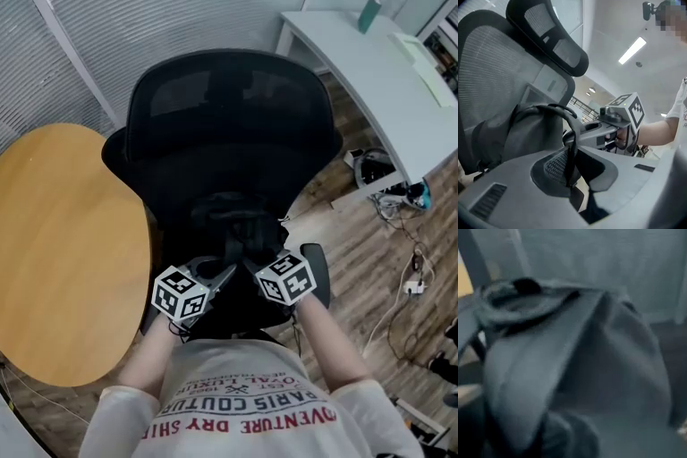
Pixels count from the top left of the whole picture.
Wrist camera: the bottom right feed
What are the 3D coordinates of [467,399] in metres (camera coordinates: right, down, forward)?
(-0.052, 0.033, 0.074)

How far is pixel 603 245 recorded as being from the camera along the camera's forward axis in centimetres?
21.4

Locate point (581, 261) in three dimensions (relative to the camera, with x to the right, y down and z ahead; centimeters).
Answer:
(2.0, -11.8, 23.5)

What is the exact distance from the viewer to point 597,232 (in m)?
0.205

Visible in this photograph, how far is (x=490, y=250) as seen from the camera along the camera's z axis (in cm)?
26.0

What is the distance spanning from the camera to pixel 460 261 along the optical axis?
28.85 inches

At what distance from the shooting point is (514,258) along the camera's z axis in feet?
0.841

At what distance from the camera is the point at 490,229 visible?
232mm

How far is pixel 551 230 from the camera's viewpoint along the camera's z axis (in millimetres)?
213

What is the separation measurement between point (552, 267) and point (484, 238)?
0.160m

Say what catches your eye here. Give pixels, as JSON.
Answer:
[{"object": "bag", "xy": [599, 359]}]

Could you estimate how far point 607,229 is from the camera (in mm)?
199
